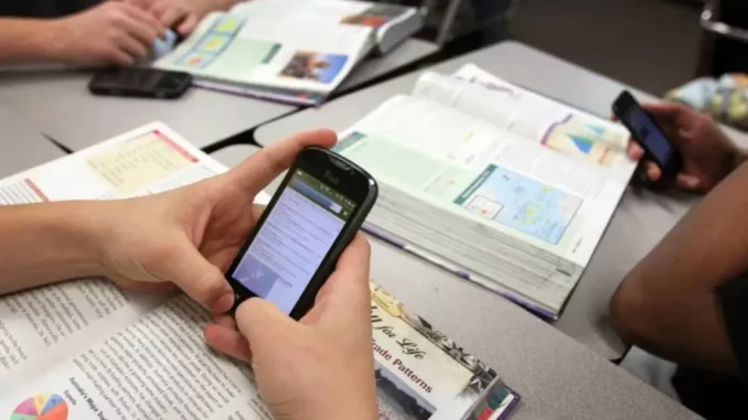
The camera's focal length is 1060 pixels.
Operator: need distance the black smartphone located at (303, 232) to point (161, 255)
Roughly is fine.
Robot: The distance is about 8 centimeters.
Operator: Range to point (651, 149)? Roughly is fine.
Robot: 77 centimeters from the camera.
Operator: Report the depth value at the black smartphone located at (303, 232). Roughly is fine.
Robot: Estimated at 60 centimeters.
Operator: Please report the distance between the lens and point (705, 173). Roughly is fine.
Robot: About 79 centimeters from the camera.
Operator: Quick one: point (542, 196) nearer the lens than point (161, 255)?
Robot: nope
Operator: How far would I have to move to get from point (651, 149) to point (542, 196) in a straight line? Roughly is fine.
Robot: Somewhere around 10 centimeters.
